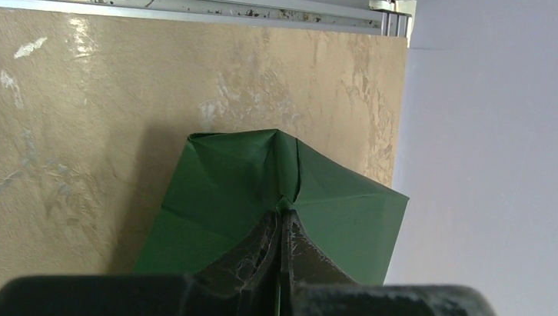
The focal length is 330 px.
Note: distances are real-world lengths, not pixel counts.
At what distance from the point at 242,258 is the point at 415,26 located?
0.466 metres

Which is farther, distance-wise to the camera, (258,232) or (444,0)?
(444,0)

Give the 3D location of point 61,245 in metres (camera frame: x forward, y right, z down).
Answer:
(0.180, -0.114, 0.046)

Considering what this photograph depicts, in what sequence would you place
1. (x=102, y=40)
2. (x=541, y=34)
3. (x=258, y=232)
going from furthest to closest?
(x=541, y=34), (x=102, y=40), (x=258, y=232)

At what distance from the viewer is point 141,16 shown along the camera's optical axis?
20.2 cm

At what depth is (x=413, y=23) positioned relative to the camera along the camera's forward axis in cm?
45.3

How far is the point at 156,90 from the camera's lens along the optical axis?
0.653ft

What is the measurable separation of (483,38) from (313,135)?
0.873 ft

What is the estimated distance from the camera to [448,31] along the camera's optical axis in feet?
1.390

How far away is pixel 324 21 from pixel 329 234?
24.5cm

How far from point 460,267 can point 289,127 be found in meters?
0.370

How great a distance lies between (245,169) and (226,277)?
0.341 feet

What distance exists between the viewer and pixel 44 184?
0.552 feet

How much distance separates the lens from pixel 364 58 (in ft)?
1.187

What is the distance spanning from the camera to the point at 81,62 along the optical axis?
168 mm

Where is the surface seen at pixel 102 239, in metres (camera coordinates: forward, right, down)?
(0.195, -0.101, 0.047)

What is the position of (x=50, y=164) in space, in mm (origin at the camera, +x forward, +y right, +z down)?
(168, -112, 3)

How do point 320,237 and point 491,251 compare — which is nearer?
point 320,237

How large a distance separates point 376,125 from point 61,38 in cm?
34.6

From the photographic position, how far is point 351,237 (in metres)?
0.190

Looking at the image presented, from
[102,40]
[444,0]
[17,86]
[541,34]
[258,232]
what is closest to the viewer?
[258,232]

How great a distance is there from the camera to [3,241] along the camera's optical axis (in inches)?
6.36

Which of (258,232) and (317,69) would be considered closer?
(258,232)
